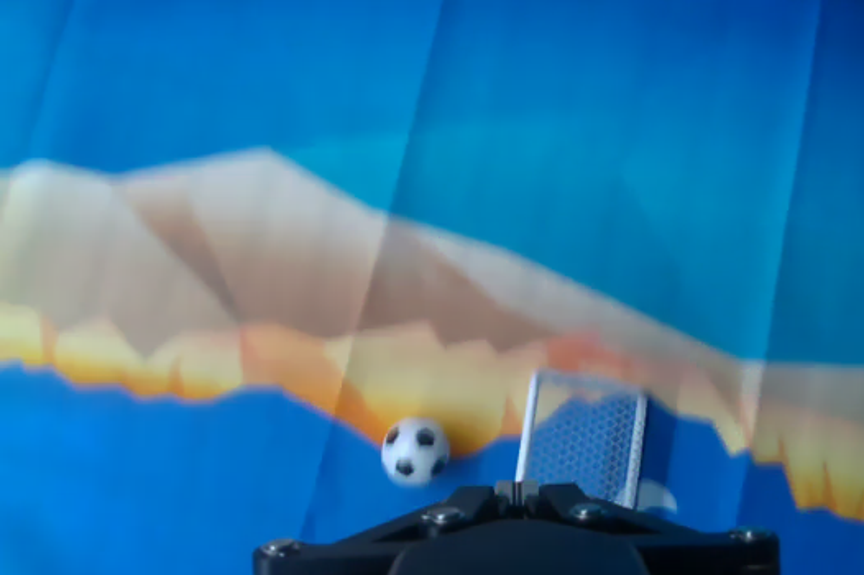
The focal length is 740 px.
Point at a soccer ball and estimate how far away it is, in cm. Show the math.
Pixel: (414, 452)
Edges: (381, 451), (449, 451)
Span in the image = 449 − 381 = 68 px
Actual span ≈ 3.3 cm
Distance from the camera = focal length × actual span ÷ span in the image = 740 × 3.3 ÷ 68 = 35.9 cm
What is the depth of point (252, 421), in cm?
39.2
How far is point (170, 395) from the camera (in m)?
0.392
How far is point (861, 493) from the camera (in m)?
0.392
